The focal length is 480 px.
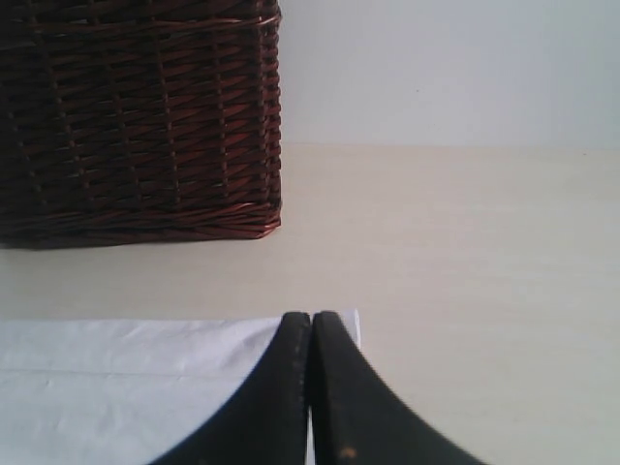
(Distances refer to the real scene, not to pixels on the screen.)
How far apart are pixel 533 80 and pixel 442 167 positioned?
0.155m

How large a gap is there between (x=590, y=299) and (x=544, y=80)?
319 mm

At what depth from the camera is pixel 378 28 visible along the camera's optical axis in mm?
591

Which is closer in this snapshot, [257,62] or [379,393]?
[379,393]

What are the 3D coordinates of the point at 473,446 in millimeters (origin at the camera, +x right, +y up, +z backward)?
(101, -143, -297)

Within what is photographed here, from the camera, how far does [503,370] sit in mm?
345

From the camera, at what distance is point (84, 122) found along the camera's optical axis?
15.68 inches

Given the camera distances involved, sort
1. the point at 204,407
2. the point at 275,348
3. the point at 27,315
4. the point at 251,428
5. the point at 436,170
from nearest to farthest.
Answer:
the point at 251,428
the point at 275,348
the point at 204,407
the point at 27,315
the point at 436,170

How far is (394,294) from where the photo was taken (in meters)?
0.412

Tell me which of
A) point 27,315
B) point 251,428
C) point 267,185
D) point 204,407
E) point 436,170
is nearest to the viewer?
point 251,428

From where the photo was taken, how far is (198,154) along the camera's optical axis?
0.429m

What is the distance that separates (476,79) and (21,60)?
50.3cm

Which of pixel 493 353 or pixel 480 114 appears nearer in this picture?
pixel 493 353

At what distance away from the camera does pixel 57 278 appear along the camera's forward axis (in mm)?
428

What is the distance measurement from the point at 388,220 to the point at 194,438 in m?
0.456

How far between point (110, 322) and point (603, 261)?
0.438m

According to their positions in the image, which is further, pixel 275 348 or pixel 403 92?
pixel 403 92

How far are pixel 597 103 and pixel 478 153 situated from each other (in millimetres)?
156

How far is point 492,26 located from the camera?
0.578 meters

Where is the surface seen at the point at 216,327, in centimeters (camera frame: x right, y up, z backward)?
(-7.3, -9.0, -37.8)

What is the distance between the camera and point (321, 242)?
1.562 ft

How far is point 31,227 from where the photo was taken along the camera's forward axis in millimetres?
452

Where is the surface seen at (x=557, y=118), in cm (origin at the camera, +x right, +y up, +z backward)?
(32.8, 12.5, -63.5)
